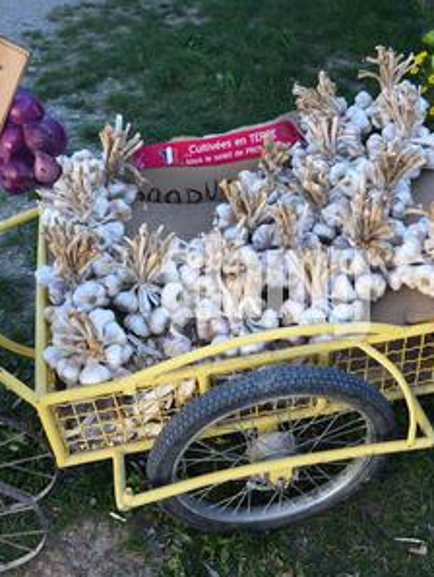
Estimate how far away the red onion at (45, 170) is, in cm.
269.1
